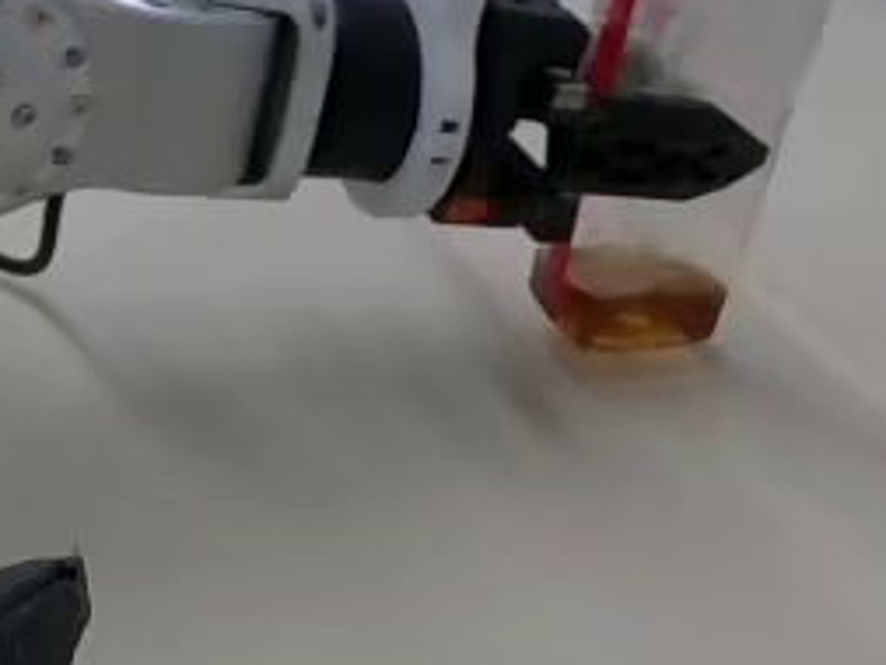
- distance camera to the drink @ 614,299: 43.1 cm
